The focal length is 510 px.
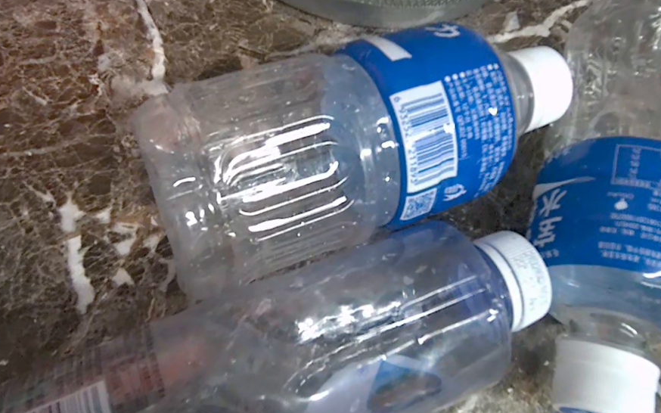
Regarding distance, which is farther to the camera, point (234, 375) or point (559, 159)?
point (559, 159)

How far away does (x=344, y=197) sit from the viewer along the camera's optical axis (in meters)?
0.16

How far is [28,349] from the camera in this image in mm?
171

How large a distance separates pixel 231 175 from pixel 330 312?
4.6cm

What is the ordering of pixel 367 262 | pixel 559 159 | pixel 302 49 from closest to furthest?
1. pixel 367 262
2. pixel 559 159
3. pixel 302 49

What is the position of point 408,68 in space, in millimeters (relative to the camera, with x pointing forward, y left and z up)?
(162, -24, 41)

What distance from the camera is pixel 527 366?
0.21 m

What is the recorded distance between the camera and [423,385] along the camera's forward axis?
14.8cm

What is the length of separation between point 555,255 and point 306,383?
0.10m

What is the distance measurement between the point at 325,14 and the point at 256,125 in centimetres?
10.6

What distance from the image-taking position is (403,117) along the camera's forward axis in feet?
0.52

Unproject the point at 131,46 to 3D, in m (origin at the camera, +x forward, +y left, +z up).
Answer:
(0.210, 0.084, 0.063)

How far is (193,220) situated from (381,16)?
0.467 ft

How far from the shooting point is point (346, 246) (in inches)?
6.39

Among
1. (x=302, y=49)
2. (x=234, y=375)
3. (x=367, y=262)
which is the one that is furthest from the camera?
(x=302, y=49)

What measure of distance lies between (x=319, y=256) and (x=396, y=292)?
0.084 ft

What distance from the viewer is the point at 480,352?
0.15 meters

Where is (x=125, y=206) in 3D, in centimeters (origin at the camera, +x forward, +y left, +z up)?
(19.2, 7.8, 0.0)

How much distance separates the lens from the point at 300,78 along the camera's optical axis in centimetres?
15.9

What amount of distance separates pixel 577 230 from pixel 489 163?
37 mm

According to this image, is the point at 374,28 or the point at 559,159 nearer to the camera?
the point at 559,159

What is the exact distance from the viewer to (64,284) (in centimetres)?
17.9

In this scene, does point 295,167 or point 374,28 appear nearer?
point 295,167
